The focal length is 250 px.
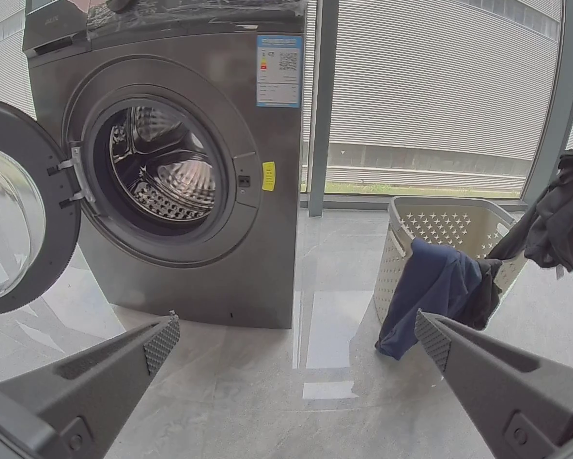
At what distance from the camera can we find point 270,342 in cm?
69.7

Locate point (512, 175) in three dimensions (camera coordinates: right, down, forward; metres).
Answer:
(1.476, -0.301, 1.258)

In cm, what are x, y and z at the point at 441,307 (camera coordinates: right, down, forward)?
(31.6, 16.9, 46.4)

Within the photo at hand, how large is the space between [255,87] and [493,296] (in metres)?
0.659

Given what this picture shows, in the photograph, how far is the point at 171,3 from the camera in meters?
0.267

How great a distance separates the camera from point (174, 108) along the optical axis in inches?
14.89

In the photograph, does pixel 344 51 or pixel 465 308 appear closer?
pixel 465 308

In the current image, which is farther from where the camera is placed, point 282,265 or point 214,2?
point 282,265

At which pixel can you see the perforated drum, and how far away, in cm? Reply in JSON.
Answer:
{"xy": [162, 173], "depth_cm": 76.5}

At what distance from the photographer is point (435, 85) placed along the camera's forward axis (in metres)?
0.976

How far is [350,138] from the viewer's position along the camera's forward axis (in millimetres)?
1167

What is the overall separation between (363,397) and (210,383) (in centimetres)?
37.7

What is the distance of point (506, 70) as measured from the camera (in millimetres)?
879

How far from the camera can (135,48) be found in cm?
31.2

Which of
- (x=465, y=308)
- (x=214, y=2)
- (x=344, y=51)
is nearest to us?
(x=214, y=2)

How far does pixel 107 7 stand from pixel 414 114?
126.4 centimetres

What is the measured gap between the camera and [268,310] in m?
0.662

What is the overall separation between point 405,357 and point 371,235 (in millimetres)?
596
